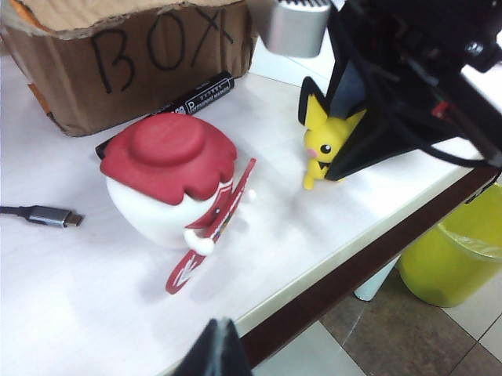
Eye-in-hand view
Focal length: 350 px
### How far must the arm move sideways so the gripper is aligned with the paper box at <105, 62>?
Left: 10.0 centimetres

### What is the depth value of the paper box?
25.2 centimetres

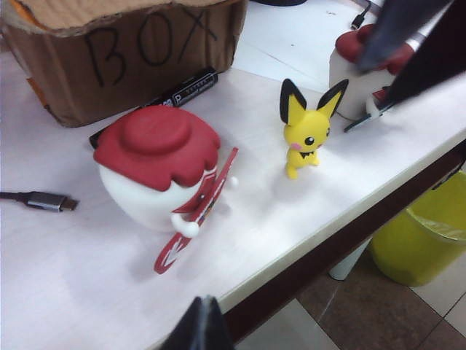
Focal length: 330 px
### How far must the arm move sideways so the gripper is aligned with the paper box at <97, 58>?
Left: 10.0 centimetres

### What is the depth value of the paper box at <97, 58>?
25.3 centimetres

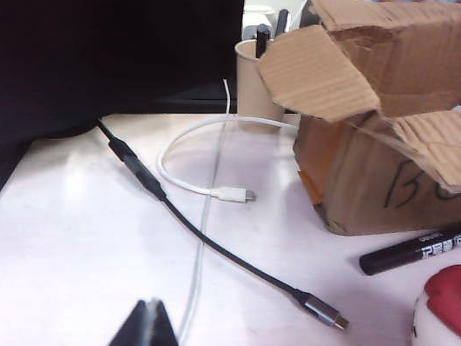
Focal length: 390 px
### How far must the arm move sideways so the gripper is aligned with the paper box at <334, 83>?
Right: 9.9 centimetres

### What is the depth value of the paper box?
25.1 centimetres

